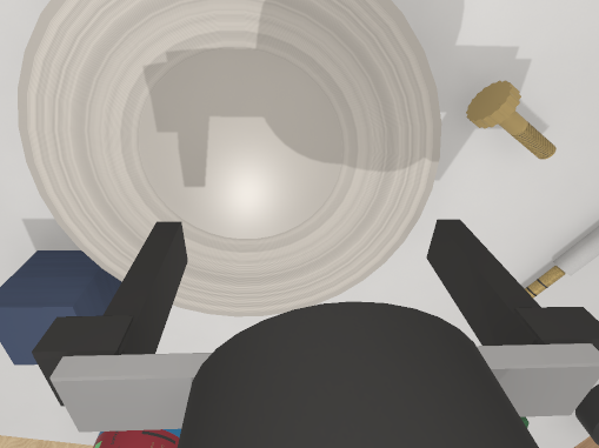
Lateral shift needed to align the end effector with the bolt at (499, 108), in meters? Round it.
Right: 0.07 meters.
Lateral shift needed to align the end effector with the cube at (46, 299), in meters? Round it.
Left: 0.12 meters.
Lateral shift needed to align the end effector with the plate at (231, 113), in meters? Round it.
Left: 0.03 meters.
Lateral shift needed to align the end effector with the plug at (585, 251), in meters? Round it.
Right: 0.15 meters.
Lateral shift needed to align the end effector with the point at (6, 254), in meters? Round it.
Left: 0.16 meters.
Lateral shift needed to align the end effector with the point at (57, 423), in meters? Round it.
Left: 0.19 meters.
